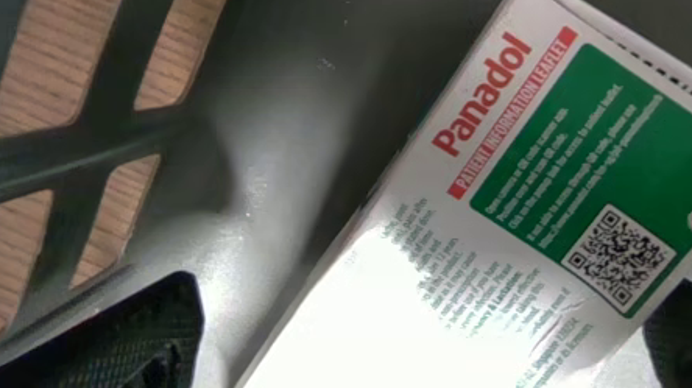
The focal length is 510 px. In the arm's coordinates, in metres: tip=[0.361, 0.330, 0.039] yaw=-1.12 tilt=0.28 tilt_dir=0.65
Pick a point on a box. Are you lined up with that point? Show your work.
Box: pixel (588, 161)
Going straight down, the gripper lands at: (415, 296)
Offset right in the image ≈ 0.030 m
Offset up in the image ≈ 0.028 m
Image right, in the arm's axes = (cos(yaw), sin(yaw)) = (cos(-1.12), sin(-1.12)) = (0.436, -0.900)
Image up, in the arm's axes = (-sin(yaw), cos(yaw)) = (0.900, 0.436)
Move = offset right * image right + offset up * image up = 0.030 * (0.436, -0.900) + 0.028 * (0.900, 0.436) = (0.038, -0.015) m
Goal = tip + move = (0.361, 0.330) + (0.038, -0.015) = (0.399, 0.315) m
Length of the move = sqrt(0.038^2 + (-0.015)^2) = 0.041 m
Lined up (within 0.02 m)? 0.041 >= 0.02, so no
